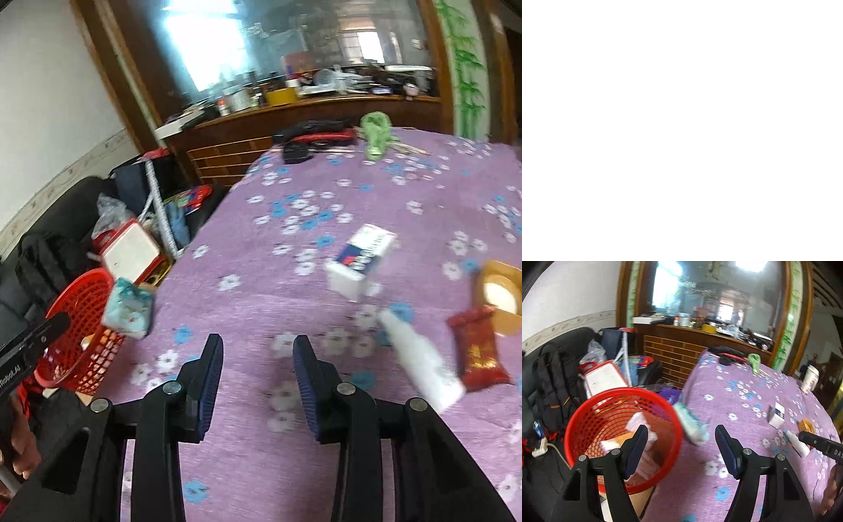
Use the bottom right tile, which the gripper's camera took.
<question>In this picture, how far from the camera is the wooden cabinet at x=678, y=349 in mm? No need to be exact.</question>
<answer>Approximately 943 mm</answer>
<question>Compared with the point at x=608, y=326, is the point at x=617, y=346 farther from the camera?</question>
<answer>No</answer>
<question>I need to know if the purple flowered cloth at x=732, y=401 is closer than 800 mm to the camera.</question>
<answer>Yes</answer>
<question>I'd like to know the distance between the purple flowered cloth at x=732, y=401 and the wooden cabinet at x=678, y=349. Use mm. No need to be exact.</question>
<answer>Approximately 741 mm</answer>
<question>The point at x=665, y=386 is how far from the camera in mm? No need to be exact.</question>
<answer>Approximately 817 mm</answer>
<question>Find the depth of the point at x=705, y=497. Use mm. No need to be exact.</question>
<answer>Approximately 133 mm</answer>
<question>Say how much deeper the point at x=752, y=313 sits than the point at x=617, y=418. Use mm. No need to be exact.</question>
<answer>Approximately 478 mm</answer>
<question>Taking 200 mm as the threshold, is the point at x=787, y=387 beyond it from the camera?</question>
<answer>Yes</answer>
